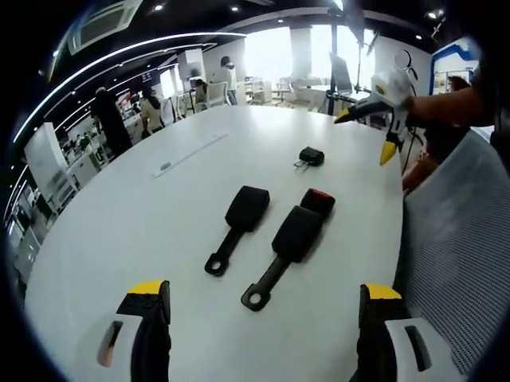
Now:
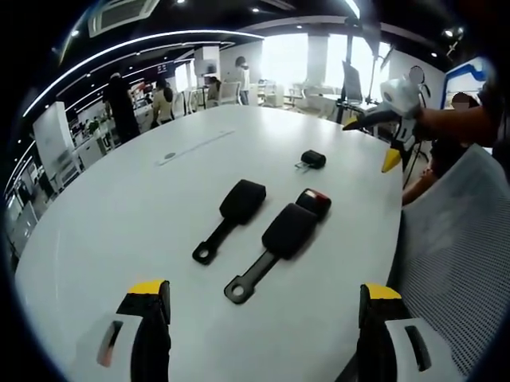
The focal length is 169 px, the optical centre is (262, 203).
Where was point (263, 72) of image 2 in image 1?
[247, 69]
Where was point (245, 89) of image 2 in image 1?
[232, 88]
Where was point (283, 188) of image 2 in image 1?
[284, 189]
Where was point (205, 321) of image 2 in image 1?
[226, 332]
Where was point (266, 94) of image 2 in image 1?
[254, 91]
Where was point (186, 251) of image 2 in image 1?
[197, 265]
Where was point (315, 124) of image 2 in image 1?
[307, 119]
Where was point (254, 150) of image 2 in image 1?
[251, 152]
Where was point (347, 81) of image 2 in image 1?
[335, 72]
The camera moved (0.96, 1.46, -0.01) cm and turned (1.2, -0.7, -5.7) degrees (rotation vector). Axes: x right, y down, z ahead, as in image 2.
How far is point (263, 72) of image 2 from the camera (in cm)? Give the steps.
Same point in image 1: (247, 69)
Lens distortion: too large to triangulate
Depth ≈ 338.7 cm
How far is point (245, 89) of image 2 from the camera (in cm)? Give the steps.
Same point in image 1: (232, 88)
Lens distortion: too large to triangulate
Depth ≈ 304.9 cm
